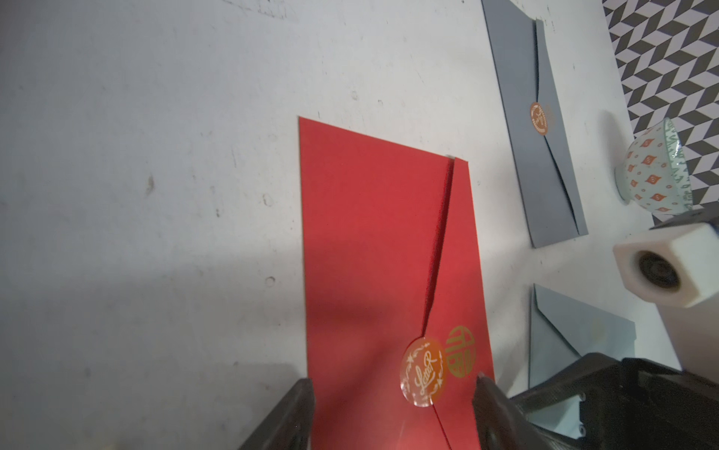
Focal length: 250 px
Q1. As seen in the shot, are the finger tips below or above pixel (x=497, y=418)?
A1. Above

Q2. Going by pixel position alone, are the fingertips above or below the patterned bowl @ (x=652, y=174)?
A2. Below

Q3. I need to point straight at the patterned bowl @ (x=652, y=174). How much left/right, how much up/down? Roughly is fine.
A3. Right by 33 cm, up by 2 cm

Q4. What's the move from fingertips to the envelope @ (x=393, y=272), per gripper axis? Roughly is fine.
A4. Right by 1 cm, up by 1 cm, forward by 5 cm

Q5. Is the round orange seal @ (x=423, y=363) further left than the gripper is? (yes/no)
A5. No

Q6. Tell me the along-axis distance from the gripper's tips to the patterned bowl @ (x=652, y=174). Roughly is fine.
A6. 24 cm

